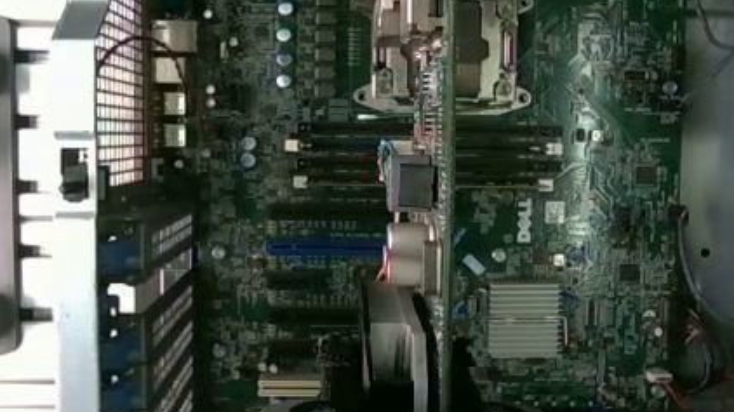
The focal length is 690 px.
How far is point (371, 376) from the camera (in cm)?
12.6
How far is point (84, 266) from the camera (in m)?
0.252
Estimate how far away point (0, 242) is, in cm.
41.5
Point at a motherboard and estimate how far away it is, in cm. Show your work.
Position in the image: (275, 127)
Edge pixels: (164, 156), (679, 150)
Apparent size = √((679 - 164)² + (156 - 150)²) = 515 px
Real size ≈ 30.1 cm
Depth = focal length · real size / apparent size = 690 · 30.1 / 515 = 40.3 cm
